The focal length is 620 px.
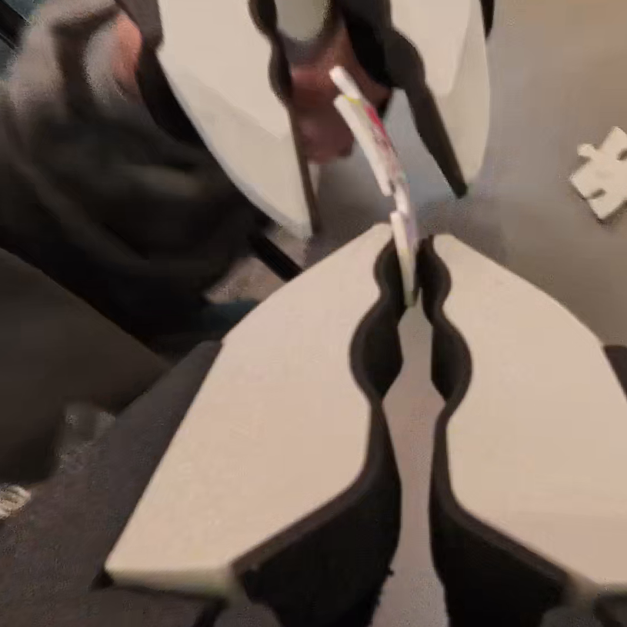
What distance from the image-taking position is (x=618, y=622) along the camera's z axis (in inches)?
2.24

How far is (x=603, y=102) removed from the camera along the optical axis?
0.23 metres

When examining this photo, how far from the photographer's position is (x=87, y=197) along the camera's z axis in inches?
12.84

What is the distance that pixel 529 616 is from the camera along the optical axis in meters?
0.07

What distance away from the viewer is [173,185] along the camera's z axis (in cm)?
31.0

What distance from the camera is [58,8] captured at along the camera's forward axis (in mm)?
307

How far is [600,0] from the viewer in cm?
27.2

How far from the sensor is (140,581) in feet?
0.22
